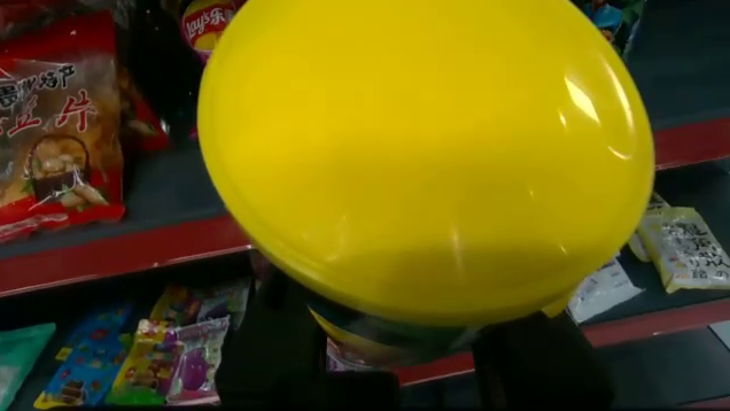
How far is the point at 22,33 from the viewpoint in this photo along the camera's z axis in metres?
0.46

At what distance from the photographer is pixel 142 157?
49.0 centimetres

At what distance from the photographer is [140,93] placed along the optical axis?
20.29 inches

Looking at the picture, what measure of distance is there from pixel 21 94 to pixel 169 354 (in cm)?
50.3

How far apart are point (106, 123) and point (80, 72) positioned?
0.226 feet

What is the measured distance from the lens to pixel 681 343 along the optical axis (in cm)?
97.5

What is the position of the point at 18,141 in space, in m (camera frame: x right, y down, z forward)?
(-0.382, -0.070, 0.409)

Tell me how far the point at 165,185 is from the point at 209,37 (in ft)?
0.61

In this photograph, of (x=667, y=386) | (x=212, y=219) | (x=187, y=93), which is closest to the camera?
(x=212, y=219)

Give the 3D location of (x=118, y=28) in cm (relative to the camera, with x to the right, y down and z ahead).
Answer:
(-31.7, -22.9, 47.9)

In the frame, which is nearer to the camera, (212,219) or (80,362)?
(212,219)

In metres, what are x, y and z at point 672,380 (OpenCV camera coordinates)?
(0.769, 0.438, 0.921)

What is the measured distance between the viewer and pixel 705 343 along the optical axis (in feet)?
3.19

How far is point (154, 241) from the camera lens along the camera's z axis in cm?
37.5

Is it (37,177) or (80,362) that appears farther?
(80,362)

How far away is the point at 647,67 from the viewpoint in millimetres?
443

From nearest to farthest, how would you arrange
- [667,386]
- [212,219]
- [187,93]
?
[212,219] → [187,93] → [667,386]

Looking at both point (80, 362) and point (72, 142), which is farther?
point (80, 362)

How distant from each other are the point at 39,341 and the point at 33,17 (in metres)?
0.66

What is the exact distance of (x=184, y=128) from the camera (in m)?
0.53

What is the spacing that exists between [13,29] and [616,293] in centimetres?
98.8

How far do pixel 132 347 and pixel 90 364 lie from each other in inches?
3.39

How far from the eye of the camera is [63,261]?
384 mm
